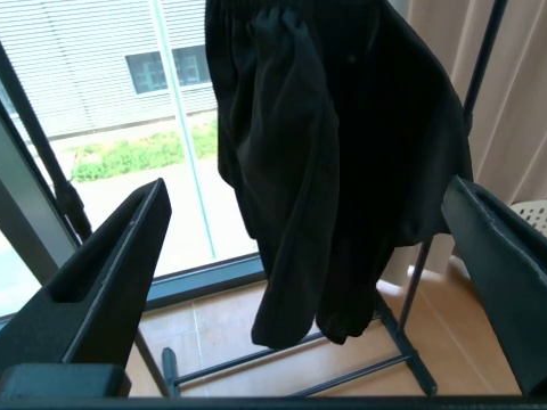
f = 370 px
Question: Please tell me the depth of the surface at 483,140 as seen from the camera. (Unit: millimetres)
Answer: about 976 mm

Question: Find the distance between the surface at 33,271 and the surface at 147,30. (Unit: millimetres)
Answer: about 659 mm

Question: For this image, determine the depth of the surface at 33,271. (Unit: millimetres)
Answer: about 944 mm

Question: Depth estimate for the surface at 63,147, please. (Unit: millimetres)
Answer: about 908 mm

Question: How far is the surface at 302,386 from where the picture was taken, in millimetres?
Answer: about 1150 mm

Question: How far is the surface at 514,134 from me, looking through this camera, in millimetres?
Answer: about 1003 mm

